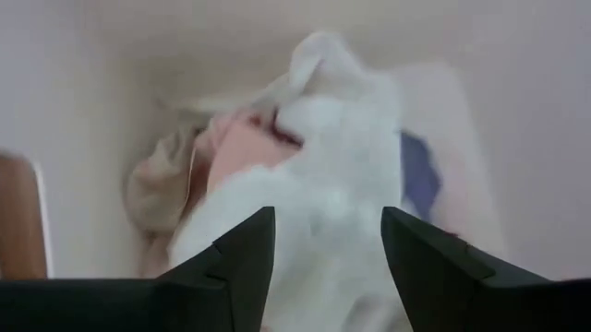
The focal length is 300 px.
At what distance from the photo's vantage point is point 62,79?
0.499ft

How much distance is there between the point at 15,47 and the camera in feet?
0.41

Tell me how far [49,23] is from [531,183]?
373 millimetres

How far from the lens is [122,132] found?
0.21 m

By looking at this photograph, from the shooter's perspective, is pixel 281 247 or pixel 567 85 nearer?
pixel 281 247

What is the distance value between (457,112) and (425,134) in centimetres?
4.8

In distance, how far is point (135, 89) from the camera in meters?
0.24

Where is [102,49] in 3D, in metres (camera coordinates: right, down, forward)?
(-0.128, -0.078, 0.194)

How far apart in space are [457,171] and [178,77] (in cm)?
29.5

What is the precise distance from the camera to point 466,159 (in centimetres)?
32.5

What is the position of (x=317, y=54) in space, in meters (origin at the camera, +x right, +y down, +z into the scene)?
(0.016, -0.096, 0.250)

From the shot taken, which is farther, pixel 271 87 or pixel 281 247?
pixel 271 87

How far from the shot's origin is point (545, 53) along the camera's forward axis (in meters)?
0.25

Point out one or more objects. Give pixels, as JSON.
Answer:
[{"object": "white garment", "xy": [332, 157]}]

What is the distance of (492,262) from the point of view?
6.5 centimetres

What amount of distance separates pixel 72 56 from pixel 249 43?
0.12m

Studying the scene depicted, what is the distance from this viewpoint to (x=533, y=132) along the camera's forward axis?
26.6 centimetres
